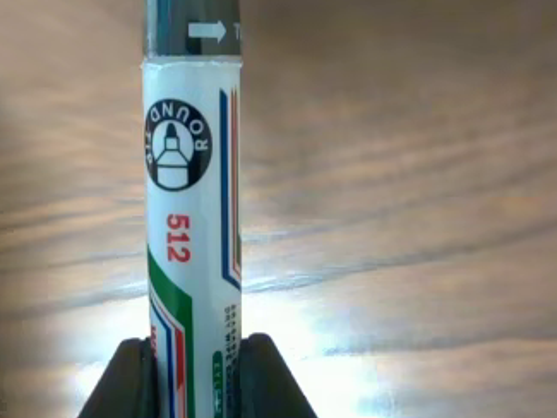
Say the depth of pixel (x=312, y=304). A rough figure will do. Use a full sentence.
Pixel (x=312, y=304) has a depth from the camera of 20 cm.
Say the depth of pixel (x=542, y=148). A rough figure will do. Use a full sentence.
Pixel (x=542, y=148) has a depth from the camera of 19 cm.
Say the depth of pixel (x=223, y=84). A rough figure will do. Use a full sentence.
Pixel (x=223, y=84) has a depth from the camera of 7 cm.
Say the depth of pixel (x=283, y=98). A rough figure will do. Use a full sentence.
Pixel (x=283, y=98) has a depth from the camera of 19 cm.
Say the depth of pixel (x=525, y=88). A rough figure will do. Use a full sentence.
Pixel (x=525, y=88) has a depth from the camera of 19 cm.
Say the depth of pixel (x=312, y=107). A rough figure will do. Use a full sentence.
Pixel (x=312, y=107) has a depth from the camera of 19 cm.
